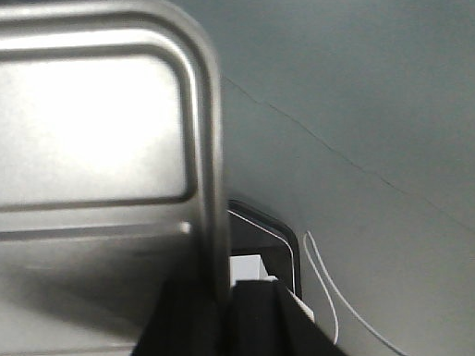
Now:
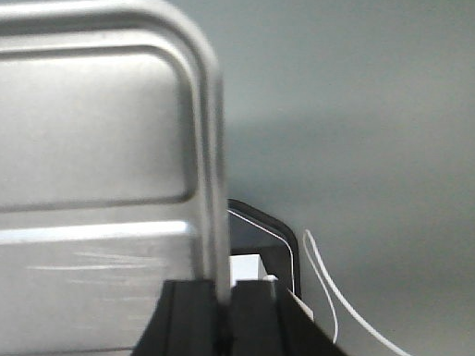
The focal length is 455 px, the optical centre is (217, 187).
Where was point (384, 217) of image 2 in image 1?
[385, 218]
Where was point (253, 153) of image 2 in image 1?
[253, 153]
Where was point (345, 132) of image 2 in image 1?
[345, 133]
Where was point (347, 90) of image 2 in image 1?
[348, 90]
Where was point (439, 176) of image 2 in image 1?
[440, 176]
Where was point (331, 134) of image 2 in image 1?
[331, 135]
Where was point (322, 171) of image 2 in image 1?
[323, 172]
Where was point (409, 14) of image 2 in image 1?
[410, 14]
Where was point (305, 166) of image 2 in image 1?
[305, 167]
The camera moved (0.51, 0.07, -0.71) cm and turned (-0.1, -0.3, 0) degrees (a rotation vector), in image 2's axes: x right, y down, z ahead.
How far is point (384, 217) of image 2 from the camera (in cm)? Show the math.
In image 1: (385, 218)
Lens distortion: small
With the camera's turn undone = (385, 218) rotated by (0.1, 0.3, 0) degrees = (388, 217)
Disparity in x = 388 − 384 = 4 px, too small to triangulate
Depth ≈ 95.9 cm
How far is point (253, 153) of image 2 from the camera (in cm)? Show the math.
In image 1: (253, 153)
Lens distortion: small
With the camera's turn undone = (253, 153) rotated by (0.1, 0.3, 0) degrees = (255, 152)
Disparity in x = 255 − 253 = 2 px, too small to triangulate
Depth ≈ 103.1 cm
